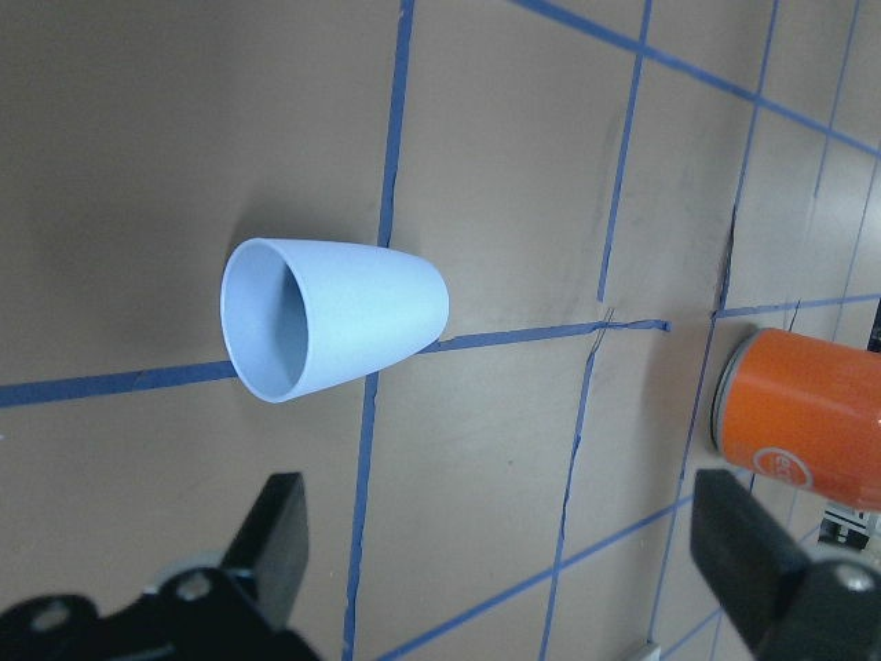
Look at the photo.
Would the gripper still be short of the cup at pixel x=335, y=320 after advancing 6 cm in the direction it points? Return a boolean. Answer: true
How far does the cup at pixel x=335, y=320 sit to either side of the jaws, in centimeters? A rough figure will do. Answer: Close to 7 cm left.
